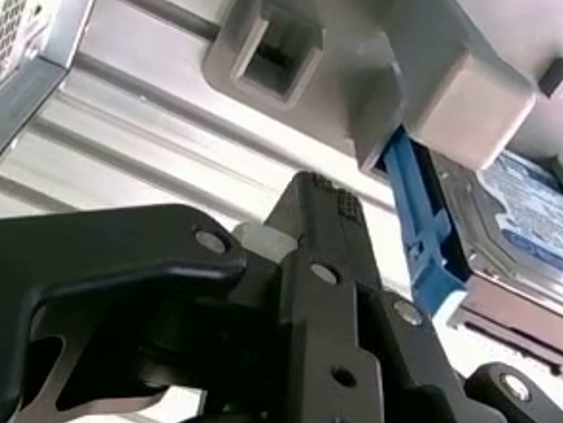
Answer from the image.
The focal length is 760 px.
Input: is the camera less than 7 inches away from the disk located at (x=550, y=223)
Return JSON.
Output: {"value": false}
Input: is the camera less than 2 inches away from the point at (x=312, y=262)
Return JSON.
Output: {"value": false}
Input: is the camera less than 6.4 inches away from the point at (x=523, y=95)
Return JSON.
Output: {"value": false}
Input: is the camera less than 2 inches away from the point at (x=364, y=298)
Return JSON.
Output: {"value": false}
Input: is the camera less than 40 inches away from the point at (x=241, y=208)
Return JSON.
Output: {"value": true}
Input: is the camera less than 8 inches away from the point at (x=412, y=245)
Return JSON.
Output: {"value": false}
